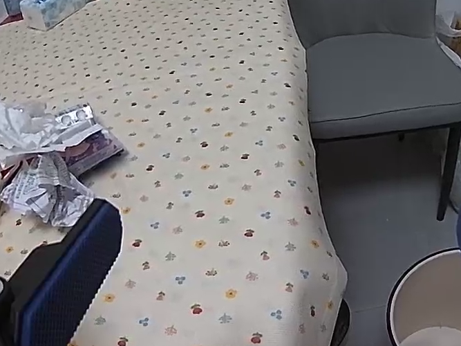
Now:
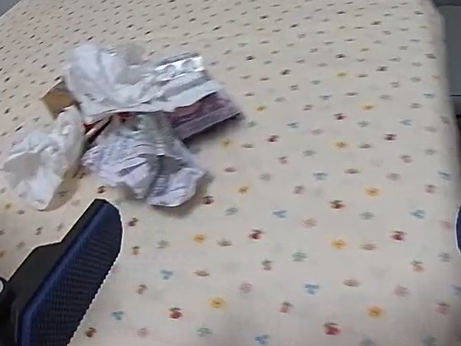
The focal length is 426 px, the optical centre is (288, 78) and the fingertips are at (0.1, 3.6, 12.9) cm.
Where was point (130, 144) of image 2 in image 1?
[34, 180]
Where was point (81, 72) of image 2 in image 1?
out of view
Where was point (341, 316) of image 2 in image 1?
[203, 299]
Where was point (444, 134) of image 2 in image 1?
[293, 149]
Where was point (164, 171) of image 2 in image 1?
[62, 199]
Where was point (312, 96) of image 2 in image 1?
[183, 130]
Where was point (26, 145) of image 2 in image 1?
out of view
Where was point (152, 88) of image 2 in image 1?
[51, 135]
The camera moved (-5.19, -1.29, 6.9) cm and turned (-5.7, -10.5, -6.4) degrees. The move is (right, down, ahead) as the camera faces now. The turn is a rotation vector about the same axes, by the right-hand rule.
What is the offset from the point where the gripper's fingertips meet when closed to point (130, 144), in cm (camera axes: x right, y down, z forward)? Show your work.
In image 1: (34, 180)
Lens distortion: too large to triangulate
Depth ≈ 27.4 cm
Right of the camera ≈ -10.7 cm
Down from the camera ≈ 4.5 cm
Offset = (right, down, depth) - fingertips = (-10.7, 4.5, 27.4) - (0.1, 3.6, 12.9) = (-10.8, 0.9, 14.5) cm
Between the fingers? no
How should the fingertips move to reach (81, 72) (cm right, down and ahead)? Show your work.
In image 1: out of view, so can't triangulate
Depth ≈ 30.0 cm
Right of the camera ≈ -15.9 cm
Down from the camera ≈ -0.5 cm
Offset = (right, down, depth) - fingertips = (-15.9, -0.5, 30.0) - (0.1, 3.6, 12.9) = (-16.0, -4.1, 17.1) cm
Between the fingers? no
